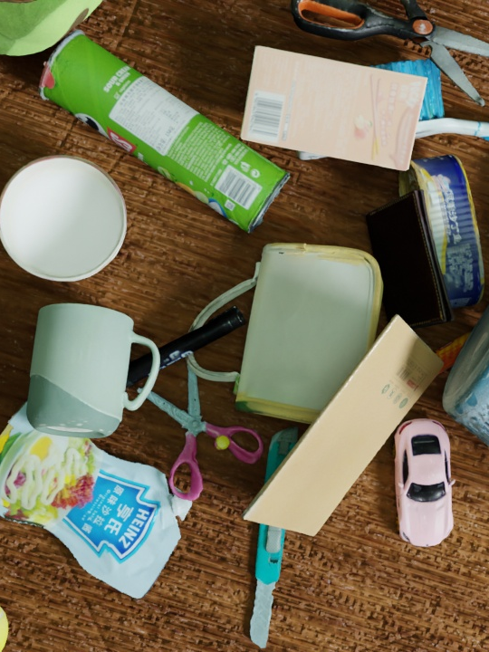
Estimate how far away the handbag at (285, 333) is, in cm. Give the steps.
Edges: (191, 327), (377, 327)
Physical size parallel to the image plane ≈ 17.5 cm
Size in pixels = 377 - 191 = 186 px
Focal length ≈ 830 px
Depth = focal length · physical size / size in pixels = 830 · 17.5 / 186 = 78.1 cm
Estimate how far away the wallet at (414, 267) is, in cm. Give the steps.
Edges: (391, 202), (422, 327)
Physical size parallel to the image plane ≈ 12.1 cm
Size in pixels = √((422 - 391)² + (327 - 202)²) = 129 px
Depth = focal length · physical size / size in pixels = 830 · 12.1 / 129 = 77.9 cm
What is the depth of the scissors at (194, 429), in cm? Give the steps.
Edges: (189, 366), (254, 463)
Physical size parallel to the image plane ≈ 11.0 cm
Size in pixels = √((254 - 189)² + (463 - 366)²) = 117 px
Depth = focal length · physical size / size in pixels = 830 · 11.0 / 117 = 78.0 cm
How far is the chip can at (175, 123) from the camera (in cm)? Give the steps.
Edges: (50, 55), (270, 205)
Physical size parallel to the image plane ≈ 24.8 cm
Size in pixels = √((270 - 50)² + (205 - 55)²) = 266 px
Depth = focal length · physical size / size in pixels = 830 · 24.8 / 266 = 77.4 cm
